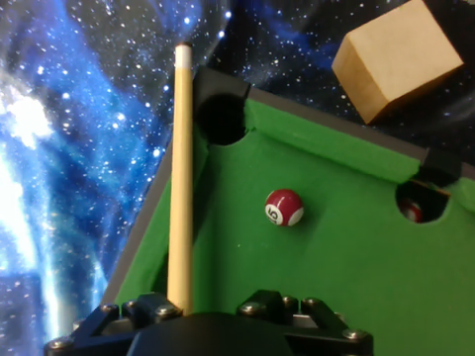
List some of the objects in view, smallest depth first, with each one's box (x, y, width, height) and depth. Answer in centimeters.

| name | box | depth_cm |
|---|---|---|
| red billiard ball | [265, 189, 39, 37] | 29.4 |
| red billiard ball | [400, 200, 23, 23] | 31.2 |
| wooden block | [332, 0, 131, 124] | 31.3 |

